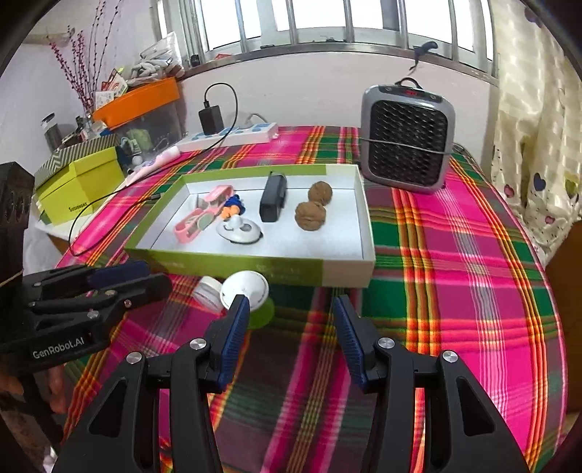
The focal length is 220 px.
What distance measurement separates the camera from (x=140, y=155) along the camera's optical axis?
0.499 m

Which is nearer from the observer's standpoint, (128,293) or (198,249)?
(128,293)

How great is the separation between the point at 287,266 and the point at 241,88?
1.888 ft

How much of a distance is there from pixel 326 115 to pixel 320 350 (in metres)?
0.557

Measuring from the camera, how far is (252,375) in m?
0.133

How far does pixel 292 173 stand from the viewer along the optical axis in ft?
0.865

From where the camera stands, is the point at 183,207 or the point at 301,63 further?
the point at 301,63

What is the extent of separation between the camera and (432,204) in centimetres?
23.4

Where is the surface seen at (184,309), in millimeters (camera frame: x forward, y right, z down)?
(175, -92, 57)

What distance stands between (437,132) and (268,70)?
475mm

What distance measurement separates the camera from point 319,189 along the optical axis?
0.771ft

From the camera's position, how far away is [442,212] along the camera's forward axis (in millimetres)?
225

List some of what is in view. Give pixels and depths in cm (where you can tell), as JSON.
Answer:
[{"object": "small white roll", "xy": [208, 291], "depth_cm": 15.8}, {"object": "grey heater", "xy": [407, 140], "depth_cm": 21.1}, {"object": "yellow-green box", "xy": [78, 186]}, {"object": "white lid", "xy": [246, 289]}, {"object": "orange-lidded bin", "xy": [138, 96], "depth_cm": 37.6}, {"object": "green-sided white tray", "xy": [342, 271], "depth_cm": 15.9}]

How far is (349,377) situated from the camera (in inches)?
4.92

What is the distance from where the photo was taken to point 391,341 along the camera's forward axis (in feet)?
0.248

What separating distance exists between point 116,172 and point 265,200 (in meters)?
0.468

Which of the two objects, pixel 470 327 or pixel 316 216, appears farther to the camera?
pixel 316 216

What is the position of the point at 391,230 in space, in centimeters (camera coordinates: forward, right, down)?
(21.4, 10.5, -1.3)
